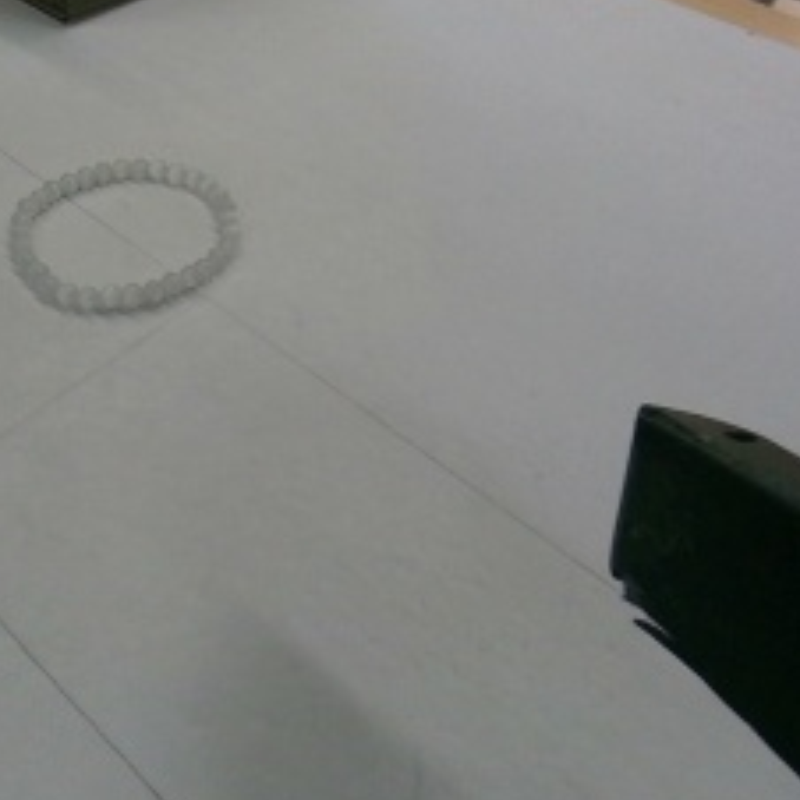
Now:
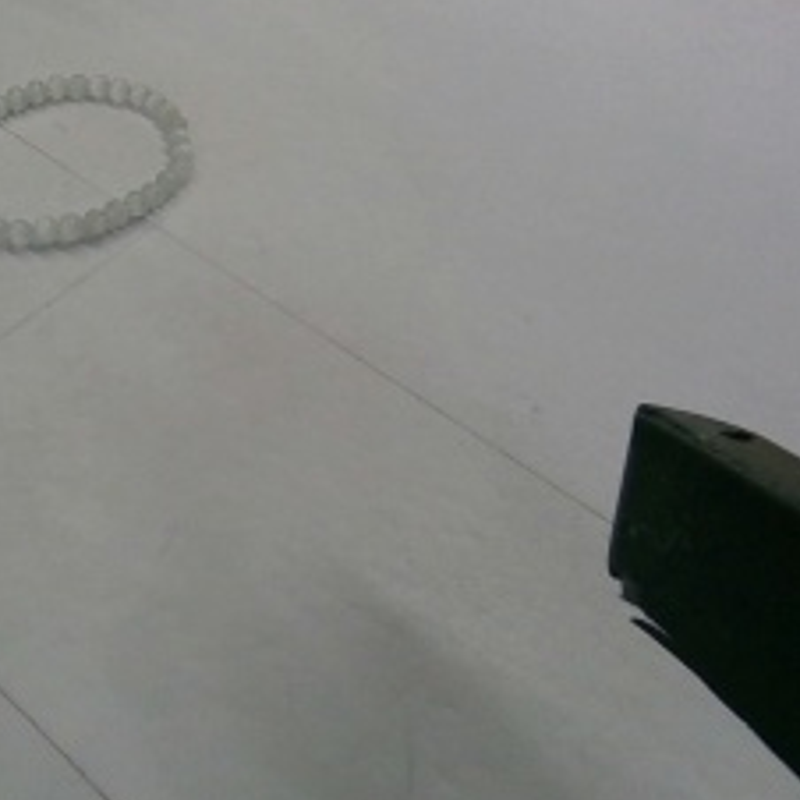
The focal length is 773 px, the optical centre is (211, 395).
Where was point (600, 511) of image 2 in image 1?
[592, 568]
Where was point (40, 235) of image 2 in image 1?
[105, 300]
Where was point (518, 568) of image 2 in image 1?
[518, 614]
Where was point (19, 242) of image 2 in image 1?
[86, 306]
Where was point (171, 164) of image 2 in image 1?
[221, 242]
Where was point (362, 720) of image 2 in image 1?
[377, 739]
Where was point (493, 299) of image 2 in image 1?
[504, 374]
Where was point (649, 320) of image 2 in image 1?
[644, 400]
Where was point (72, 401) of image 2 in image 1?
[130, 448]
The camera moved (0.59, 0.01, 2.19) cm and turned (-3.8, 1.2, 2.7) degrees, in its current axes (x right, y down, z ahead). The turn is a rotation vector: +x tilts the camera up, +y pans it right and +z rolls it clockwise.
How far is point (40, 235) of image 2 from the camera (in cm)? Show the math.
Match in image 1: (105, 300)
Lens distortion: small
Corrected for the turn = (105, 300) rotated by (3.8, -1.2, -2.7) degrees = (82, 253)
Disparity in x = 82 - 40 = 42 px
Pixels from centre = 82 - 211 = -129 px
Depth = (focal length * move right - pixels from centre * move ahead) / disparity = (773 * 0.59 - (-129) * 2.19) / 42 = (456.07 - (-282.51)) / 42 = 738.58 / 42 = 17.6 cm
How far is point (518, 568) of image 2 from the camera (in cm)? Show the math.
Match in image 1: (518, 614)
Lens distortion: small
Corrected for the turn = (518, 614) rotated by (3.8, -1.2, -2.7) degrees = (503, 544)
Disparity in y = 544 - 568 = -24 px
Pixels from centre = 544 - 395 = 149 px
Depth = (focal length * move down - pixels from centre * move ahead) / disparity = (773 * 0.01 - 149 * 2.19) / (-24) = (7.73 - 326.31) / (-24) = -318.58 / (-24) = 13.3 cm
